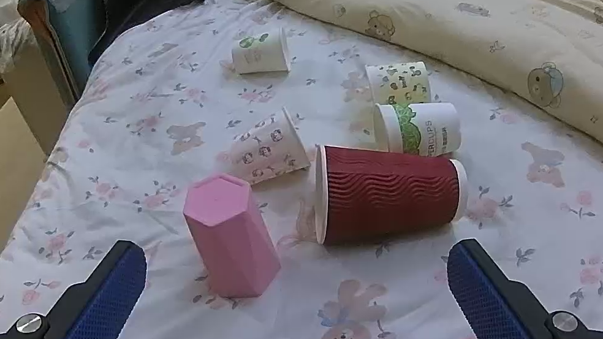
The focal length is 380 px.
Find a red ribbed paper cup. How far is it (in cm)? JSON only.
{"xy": [367, 193], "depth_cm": 28.9}
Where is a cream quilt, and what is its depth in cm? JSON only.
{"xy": [554, 13], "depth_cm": 48.6}
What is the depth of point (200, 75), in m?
0.588
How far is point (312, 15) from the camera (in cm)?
70.9
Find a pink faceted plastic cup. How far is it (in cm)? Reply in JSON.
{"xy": [227, 228], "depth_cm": 25.1}
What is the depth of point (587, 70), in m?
0.347
